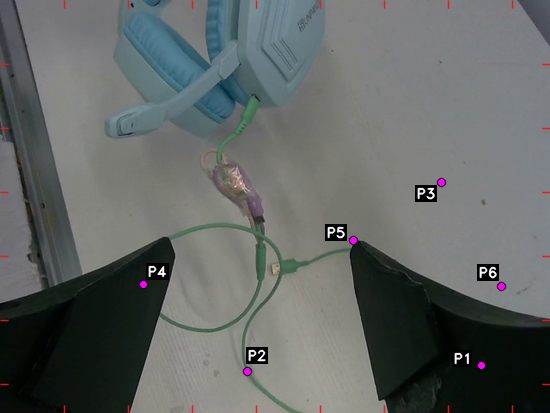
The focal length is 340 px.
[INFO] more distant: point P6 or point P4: point P6
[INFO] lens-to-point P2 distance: 14 inches
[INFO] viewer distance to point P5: 16 inches
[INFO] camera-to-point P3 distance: 17 inches
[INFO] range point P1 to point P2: 13 inches
